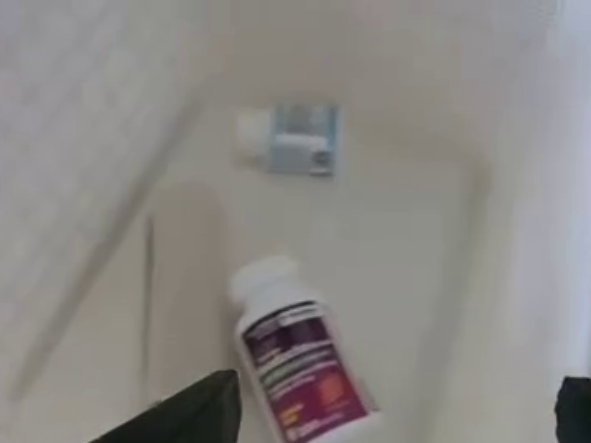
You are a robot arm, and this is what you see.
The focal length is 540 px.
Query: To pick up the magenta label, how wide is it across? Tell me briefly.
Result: Maybe 4.7 cm.
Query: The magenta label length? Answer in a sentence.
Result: I'd put the magenta label at 7.6 cm.
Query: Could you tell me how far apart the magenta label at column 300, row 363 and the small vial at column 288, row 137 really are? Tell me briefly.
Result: Close to 21.2 cm.
